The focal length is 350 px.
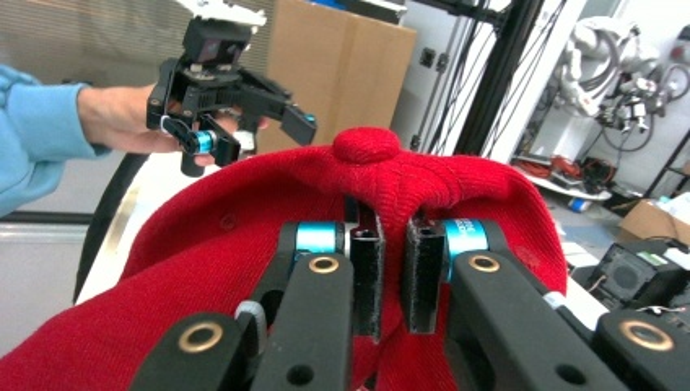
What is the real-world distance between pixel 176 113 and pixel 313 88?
1.633 m

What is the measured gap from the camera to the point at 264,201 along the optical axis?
11.6 centimetres

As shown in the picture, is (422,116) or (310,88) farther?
(422,116)

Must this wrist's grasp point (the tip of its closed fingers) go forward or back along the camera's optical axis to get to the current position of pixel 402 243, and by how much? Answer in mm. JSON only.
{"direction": "back", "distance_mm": 20}

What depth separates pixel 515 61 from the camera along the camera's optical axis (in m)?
1.345

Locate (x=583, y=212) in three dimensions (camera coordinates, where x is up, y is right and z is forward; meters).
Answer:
(-0.127, 1.839, 2.694)

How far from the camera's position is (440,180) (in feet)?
0.323

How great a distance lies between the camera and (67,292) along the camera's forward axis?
42.64 inches

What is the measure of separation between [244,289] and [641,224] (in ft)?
9.332

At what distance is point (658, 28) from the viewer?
276.1cm

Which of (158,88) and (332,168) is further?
(158,88)

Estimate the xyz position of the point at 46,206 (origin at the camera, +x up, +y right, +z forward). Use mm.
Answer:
(-37, -1100, 1295)

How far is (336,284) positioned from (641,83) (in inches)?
141.77

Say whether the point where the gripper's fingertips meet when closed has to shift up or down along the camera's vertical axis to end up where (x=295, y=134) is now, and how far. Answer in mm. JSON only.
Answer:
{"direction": "up", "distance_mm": 63}

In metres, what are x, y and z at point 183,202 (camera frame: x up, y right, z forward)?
(-0.002, -0.053, 0.115)

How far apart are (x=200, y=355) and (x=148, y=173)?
0.490 meters

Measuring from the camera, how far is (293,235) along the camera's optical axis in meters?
0.088

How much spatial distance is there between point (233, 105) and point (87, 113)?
0.130 m

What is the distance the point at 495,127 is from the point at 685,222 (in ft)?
5.007

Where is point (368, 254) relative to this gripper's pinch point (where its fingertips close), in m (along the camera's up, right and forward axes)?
(-0.006, -0.003, -0.027)

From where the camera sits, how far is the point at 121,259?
326mm

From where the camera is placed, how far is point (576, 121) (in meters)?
2.847

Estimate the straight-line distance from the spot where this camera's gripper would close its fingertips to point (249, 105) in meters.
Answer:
0.239

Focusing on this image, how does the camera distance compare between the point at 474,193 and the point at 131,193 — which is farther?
the point at 131,193

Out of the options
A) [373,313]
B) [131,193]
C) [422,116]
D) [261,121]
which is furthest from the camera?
[422,116]

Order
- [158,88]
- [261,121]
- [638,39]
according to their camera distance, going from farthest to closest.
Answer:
[638,39]
[261,121]
[158,88]

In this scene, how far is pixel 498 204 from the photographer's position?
0.110 m
